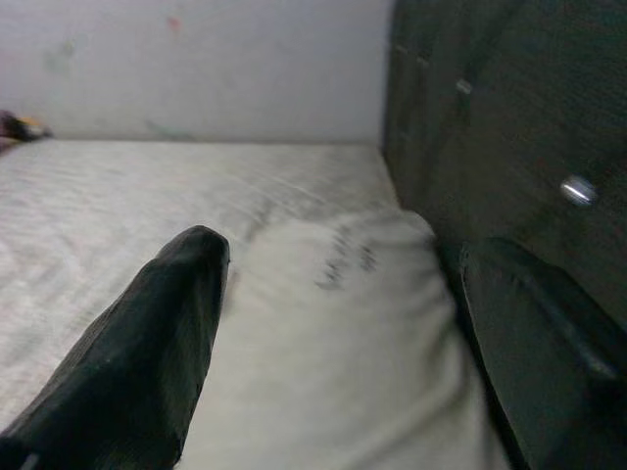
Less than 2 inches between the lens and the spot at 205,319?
No.
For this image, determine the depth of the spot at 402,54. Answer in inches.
Approx. 39.7 inches.
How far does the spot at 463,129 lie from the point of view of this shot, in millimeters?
Approx. 541 millimeters.
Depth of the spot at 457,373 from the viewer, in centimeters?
Approx. 39.3 centimeters.
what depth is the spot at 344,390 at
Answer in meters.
Approx. 0.360 meters.
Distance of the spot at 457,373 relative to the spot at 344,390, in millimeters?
Approx. 118 millimeters.
